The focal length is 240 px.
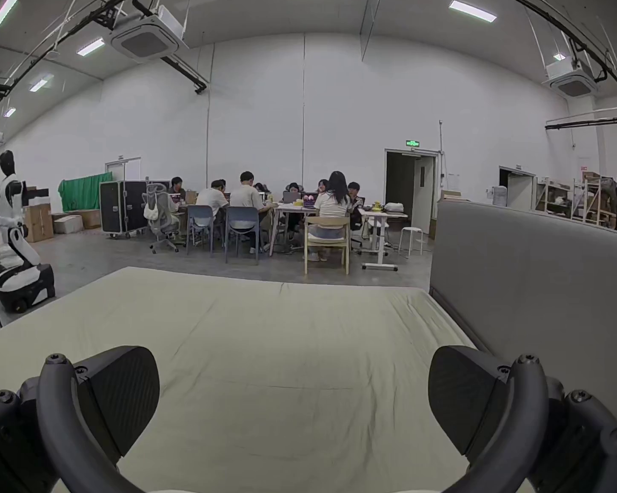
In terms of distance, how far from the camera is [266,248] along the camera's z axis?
3912mm

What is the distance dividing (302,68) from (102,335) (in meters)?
6.755

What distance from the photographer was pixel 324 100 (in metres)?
5.379

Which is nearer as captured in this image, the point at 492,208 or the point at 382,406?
the point at 382,406

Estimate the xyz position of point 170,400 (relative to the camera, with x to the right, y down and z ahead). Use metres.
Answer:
(-0.353, 0.411, 0.485)

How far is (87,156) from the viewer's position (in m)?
5.779

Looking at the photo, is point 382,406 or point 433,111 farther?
point 433,111

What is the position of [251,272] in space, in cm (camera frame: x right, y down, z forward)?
(-71.0, 33.0, 295.3)

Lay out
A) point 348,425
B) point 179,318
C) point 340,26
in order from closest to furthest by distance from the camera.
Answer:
point 348,425 → point 179,318 → point 340,26

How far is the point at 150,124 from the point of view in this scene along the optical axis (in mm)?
5599

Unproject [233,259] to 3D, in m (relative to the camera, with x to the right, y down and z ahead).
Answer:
(-1.094, 0.195, 3.428)

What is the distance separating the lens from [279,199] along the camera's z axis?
601.0 cm

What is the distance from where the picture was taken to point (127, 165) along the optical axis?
5919 millimetres

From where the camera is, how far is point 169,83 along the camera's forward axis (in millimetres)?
5288

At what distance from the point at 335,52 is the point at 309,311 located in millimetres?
6756

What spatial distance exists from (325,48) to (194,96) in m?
3.866

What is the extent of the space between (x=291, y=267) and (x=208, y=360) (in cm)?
255.4

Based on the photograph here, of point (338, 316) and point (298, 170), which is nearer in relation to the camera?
point (338, 316)

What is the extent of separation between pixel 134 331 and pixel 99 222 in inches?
306.63

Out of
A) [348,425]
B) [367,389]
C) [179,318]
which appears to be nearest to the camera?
[348,425]

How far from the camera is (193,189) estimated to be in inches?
237.60

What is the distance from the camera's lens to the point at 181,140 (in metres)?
5.720

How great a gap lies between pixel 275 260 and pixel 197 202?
1512 mm
